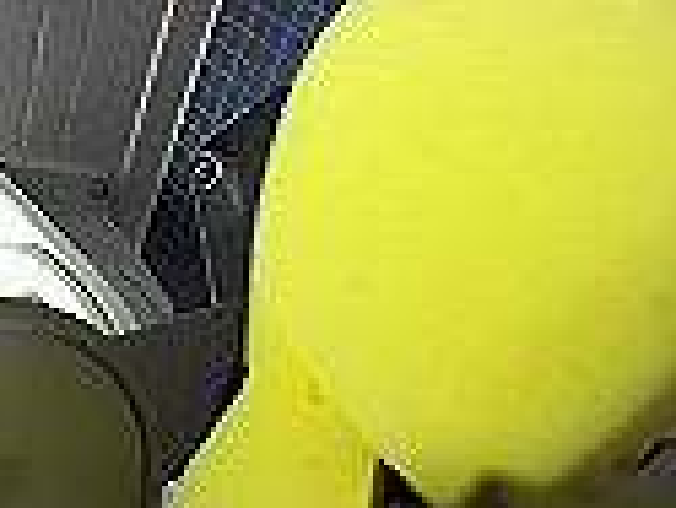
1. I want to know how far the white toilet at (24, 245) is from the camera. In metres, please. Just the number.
0.782
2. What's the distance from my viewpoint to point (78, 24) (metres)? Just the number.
0.888
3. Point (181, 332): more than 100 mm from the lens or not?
Yes.
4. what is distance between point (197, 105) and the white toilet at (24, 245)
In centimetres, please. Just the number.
53.4
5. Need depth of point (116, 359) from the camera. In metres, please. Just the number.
0.196
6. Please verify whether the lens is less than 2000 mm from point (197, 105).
Yes.
